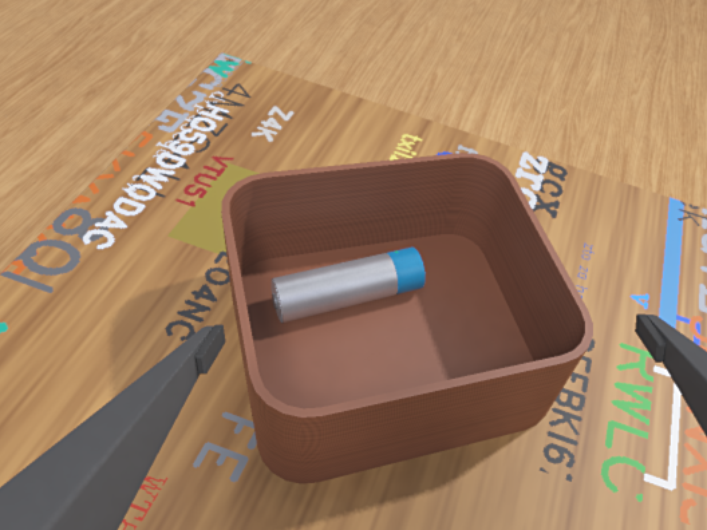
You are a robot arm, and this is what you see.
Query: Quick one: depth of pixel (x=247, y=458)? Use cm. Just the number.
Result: 27.3
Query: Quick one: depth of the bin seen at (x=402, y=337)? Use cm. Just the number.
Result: 31.0
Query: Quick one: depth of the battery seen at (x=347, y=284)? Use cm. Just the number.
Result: 30.4
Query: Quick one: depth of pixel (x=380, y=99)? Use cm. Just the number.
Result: 194.4
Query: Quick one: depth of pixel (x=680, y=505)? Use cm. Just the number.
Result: 26.8
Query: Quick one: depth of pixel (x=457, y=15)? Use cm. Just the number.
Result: 228.4
